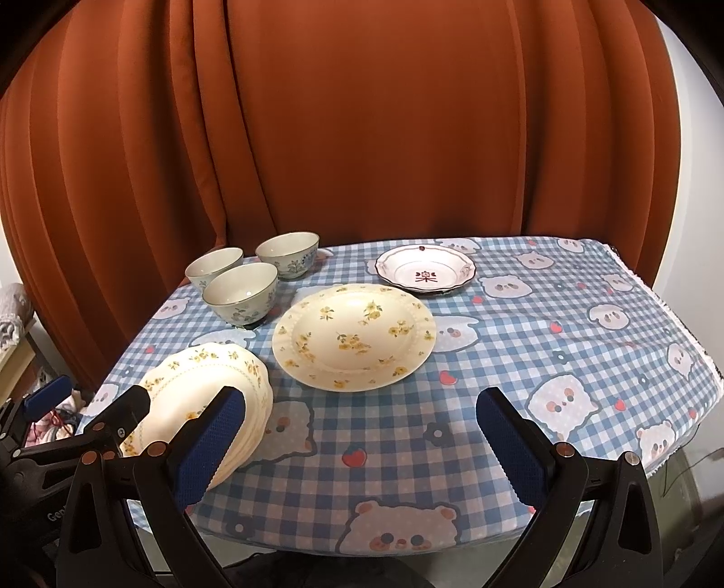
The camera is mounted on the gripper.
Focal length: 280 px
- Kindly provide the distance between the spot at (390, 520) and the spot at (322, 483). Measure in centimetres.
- About 7.1 cm, straight-line.
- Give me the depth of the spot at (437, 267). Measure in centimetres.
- Around 51.0 cm.
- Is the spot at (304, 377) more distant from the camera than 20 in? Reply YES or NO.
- NO
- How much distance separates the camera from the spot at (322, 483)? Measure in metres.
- The spot at (322, 483) sits about 0.217 m away.
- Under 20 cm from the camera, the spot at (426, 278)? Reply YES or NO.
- NO
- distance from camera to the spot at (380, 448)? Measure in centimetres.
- Maybe 24.5 cm.
